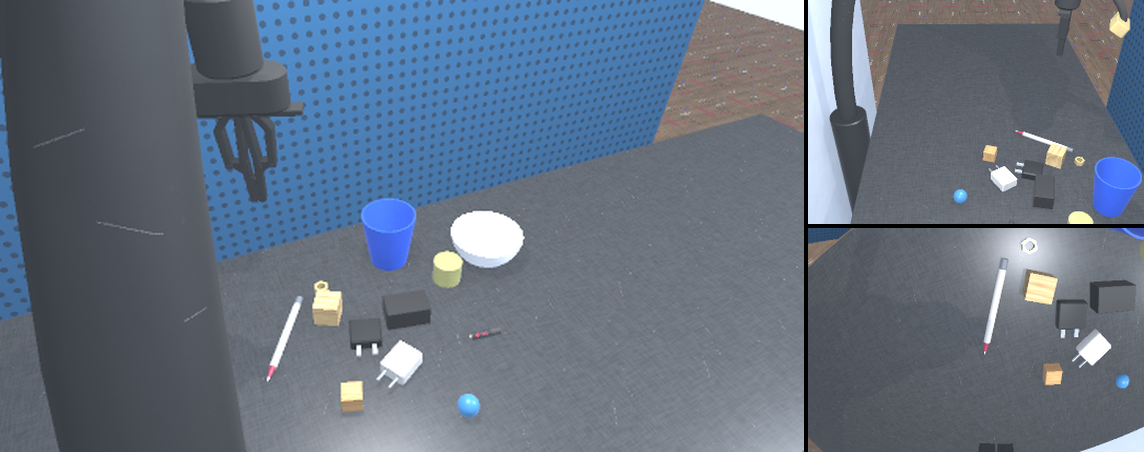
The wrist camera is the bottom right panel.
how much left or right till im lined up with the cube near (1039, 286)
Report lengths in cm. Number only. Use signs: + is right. +5.3
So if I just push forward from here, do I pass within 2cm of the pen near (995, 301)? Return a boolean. True
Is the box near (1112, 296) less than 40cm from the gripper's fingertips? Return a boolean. True
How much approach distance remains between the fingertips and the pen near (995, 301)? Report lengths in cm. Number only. 22.9
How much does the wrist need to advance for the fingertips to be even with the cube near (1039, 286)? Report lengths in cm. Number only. 20.4
